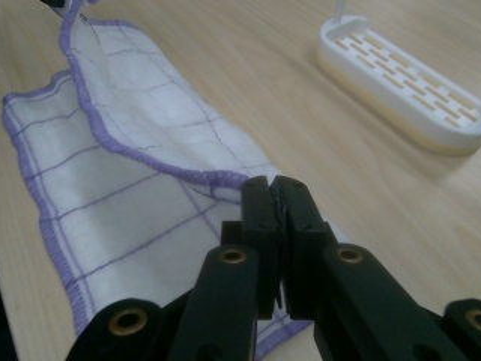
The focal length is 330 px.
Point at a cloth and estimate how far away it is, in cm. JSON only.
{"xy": [128, 218], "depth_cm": 21.0}
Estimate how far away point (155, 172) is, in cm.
23.0
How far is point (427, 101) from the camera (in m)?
0.262
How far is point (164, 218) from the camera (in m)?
0.211
